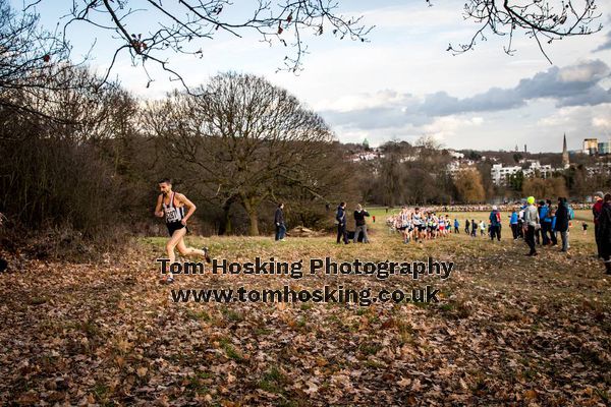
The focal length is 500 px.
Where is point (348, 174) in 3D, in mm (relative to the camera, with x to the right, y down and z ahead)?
(3563, -2389, 41094)

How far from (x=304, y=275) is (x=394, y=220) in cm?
3015

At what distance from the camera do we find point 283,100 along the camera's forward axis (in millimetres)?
35656

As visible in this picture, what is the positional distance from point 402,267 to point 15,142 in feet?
42.3

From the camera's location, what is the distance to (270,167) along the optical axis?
1398 inches

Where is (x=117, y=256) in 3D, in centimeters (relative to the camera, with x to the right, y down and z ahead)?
(-595, 169, 1580)

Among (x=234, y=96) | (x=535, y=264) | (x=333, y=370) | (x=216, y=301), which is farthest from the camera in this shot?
(x=234, y=96)

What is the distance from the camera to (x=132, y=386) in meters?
5.88

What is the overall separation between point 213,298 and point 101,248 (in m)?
7.46

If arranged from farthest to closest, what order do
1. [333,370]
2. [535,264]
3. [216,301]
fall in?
[535,264] → [216,301] → [333,370]

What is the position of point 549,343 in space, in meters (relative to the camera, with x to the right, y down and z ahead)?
(3.86, 2.21, 7.89)

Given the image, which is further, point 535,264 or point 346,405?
point 535,264

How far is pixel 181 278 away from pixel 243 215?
94.8ft

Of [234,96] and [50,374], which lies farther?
[234,96]

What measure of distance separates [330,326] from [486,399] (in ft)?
10.5

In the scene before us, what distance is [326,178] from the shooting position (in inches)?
1484

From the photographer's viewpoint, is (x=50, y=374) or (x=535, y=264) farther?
(x=535, y=264)

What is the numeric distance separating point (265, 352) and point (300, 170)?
29.1 meters

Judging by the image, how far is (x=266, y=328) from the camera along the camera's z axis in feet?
27.4

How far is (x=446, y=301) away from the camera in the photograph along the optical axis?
1045 cm

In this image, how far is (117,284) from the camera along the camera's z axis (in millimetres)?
11570

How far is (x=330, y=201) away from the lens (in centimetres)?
3797

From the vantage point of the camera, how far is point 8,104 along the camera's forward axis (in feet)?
29.9
